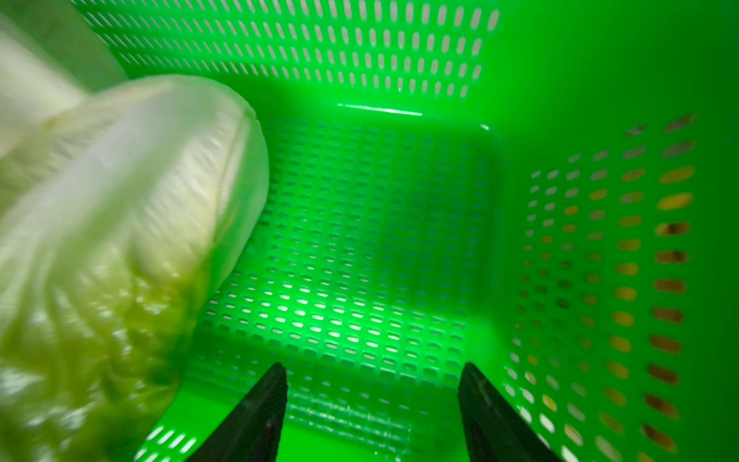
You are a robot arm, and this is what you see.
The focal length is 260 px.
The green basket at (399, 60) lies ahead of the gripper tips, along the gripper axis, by 10.5cm.
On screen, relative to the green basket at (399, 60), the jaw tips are lower.
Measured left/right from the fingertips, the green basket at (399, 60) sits 1.5cm right.
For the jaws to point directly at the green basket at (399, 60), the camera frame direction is up.
